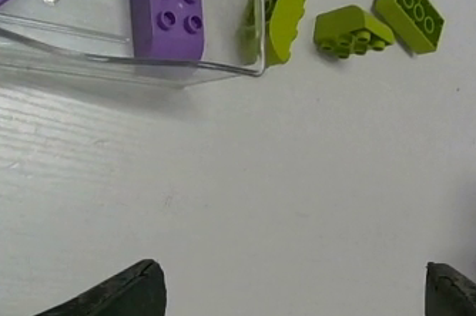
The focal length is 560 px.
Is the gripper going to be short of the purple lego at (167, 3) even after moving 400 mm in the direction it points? nope
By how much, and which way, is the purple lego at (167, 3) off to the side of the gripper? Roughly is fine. left by 71 mm
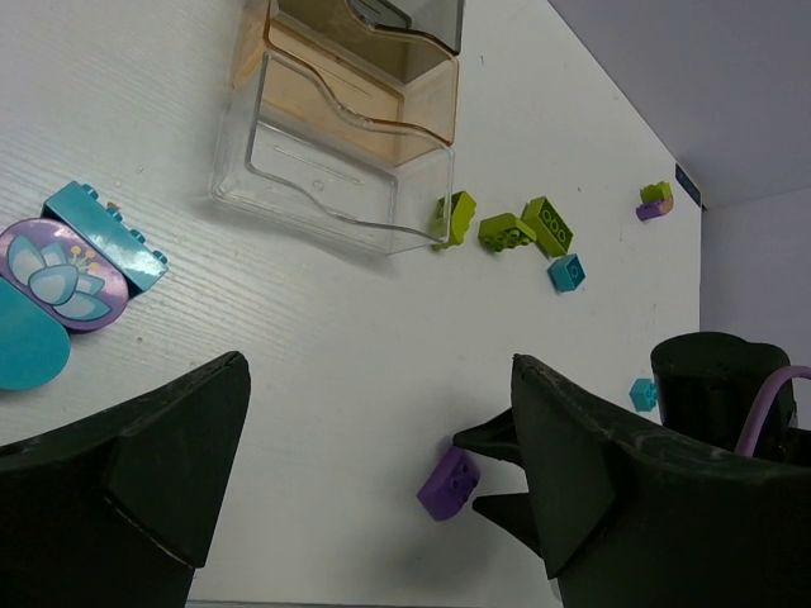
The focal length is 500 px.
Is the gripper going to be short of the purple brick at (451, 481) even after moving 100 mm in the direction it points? nope
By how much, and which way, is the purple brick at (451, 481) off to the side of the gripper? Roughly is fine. right by 52 mm
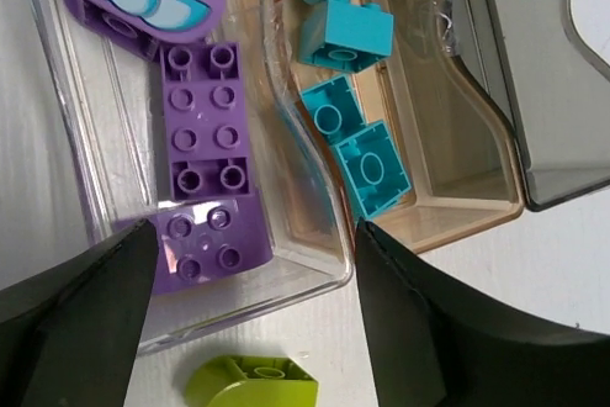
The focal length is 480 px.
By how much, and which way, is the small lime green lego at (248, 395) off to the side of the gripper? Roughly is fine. left by 4 mm
